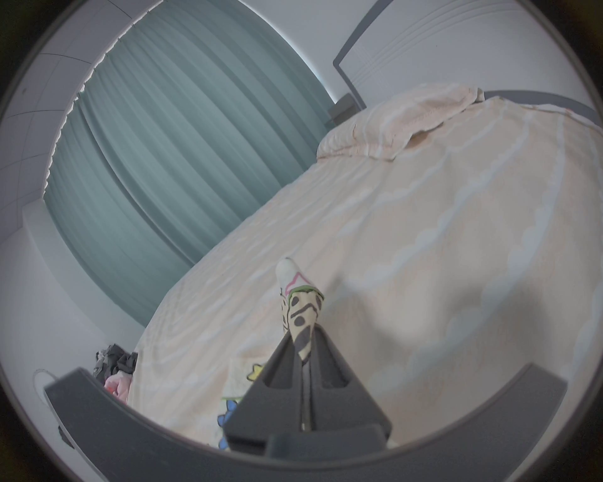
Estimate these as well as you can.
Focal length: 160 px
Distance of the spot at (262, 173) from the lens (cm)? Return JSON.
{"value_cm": 112.9}
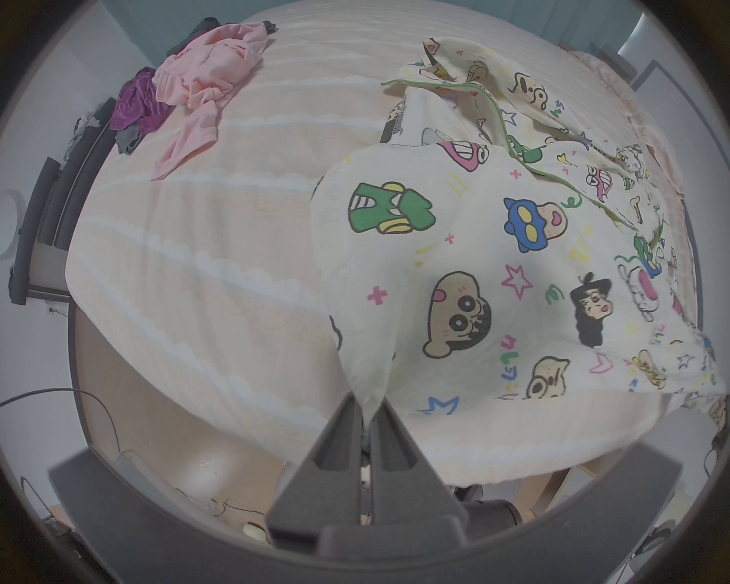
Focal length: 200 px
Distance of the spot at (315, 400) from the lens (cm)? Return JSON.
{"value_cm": 10.7}
